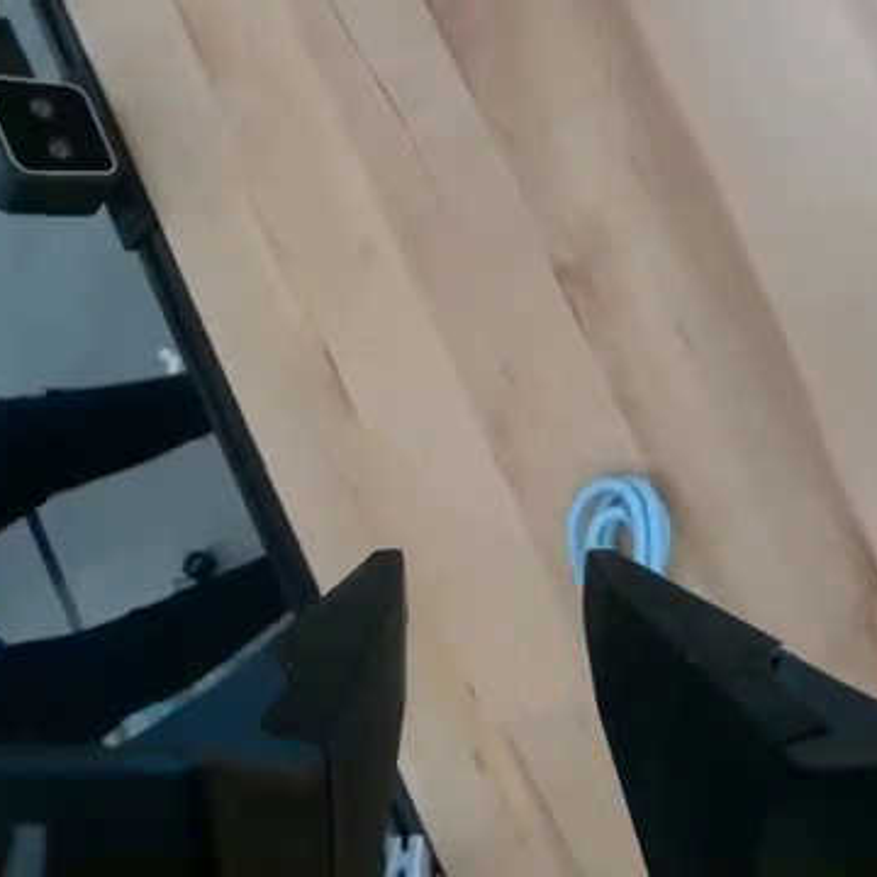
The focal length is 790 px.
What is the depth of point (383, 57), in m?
0.255
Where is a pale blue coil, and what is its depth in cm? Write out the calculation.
Position in the image: (627, 527)
Edge pixels: (565, 532), (667, 521)
Span in the image = √((667 − 565)² + (532 − 521)²) = 103 px
True span ≈ 3.3 cm
Distance = focal length × true span ÷ span in the image = 790 × 3.3 ÷ 103 = 25.3 cm
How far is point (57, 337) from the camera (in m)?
1.824
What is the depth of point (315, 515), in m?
0.315
